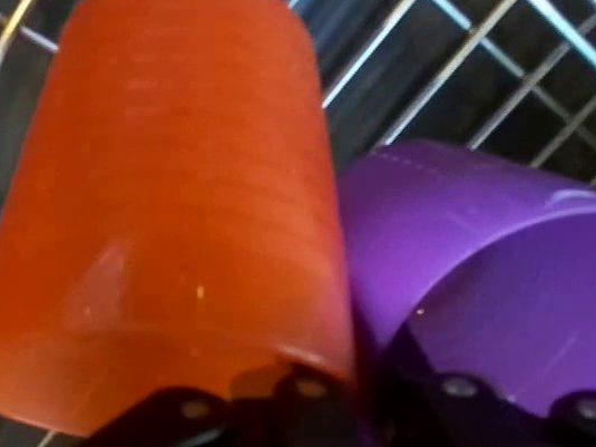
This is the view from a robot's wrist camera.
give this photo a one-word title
cups
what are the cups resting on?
they're on a metal wire rack.
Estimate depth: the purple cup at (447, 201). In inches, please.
6.9 inches.
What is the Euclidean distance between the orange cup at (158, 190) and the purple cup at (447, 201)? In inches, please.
2.5 inches.
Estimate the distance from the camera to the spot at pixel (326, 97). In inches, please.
10.9 inches.
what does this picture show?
it's a close-up from a gripper camera of two brightly colored plastic cups on a metal wire rack, with the dark gripper fingers at the bottom edge.
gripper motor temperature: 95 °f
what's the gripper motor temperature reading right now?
95 °f
